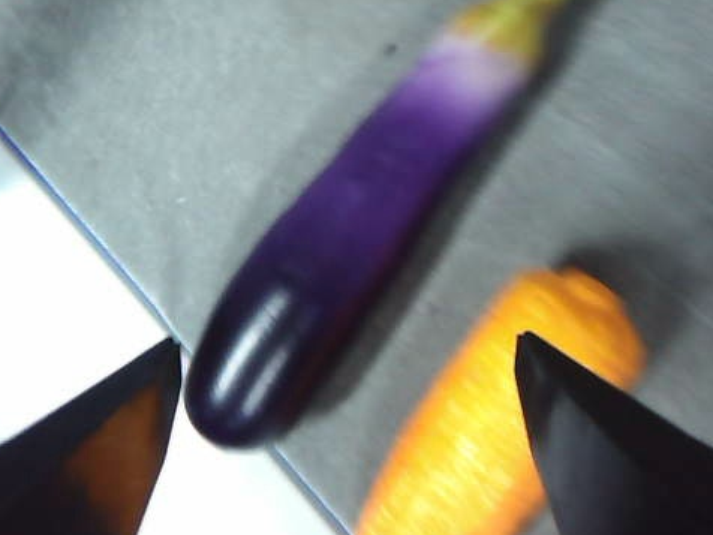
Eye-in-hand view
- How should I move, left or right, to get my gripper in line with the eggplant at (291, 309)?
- left
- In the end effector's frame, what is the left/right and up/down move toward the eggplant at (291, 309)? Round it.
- left by 2 cm, down by 5 cm
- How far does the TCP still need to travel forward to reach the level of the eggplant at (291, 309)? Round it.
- 9 cm
